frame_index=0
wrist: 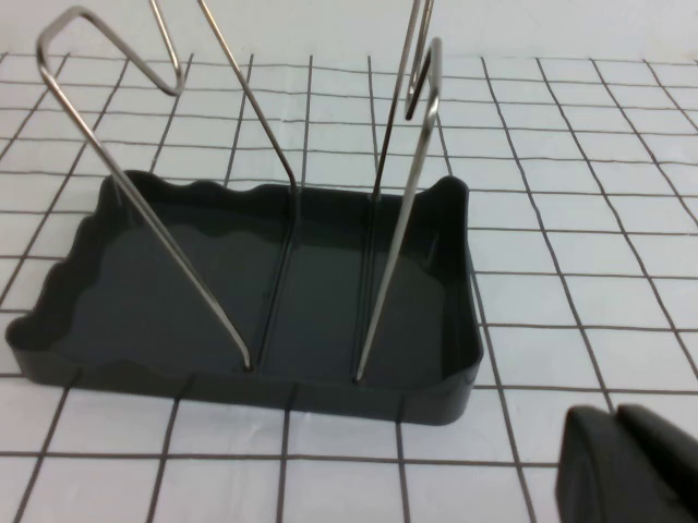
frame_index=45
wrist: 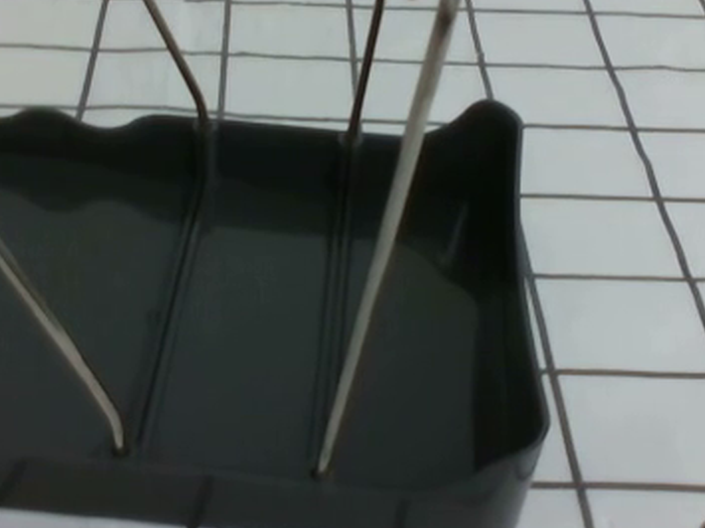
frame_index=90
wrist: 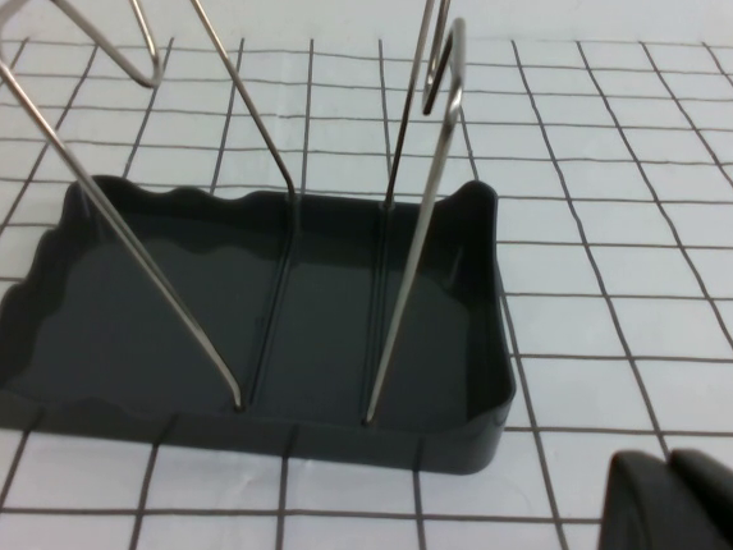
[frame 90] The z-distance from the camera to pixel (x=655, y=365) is 0.34m.
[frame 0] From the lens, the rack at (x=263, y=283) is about 0.36m away.
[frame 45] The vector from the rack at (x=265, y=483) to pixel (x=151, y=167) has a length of 0.14m.
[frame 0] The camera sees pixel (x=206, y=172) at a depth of 0.43m.
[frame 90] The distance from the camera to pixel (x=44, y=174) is 0.42m.
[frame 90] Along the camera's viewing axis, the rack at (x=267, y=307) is 0.35m out.
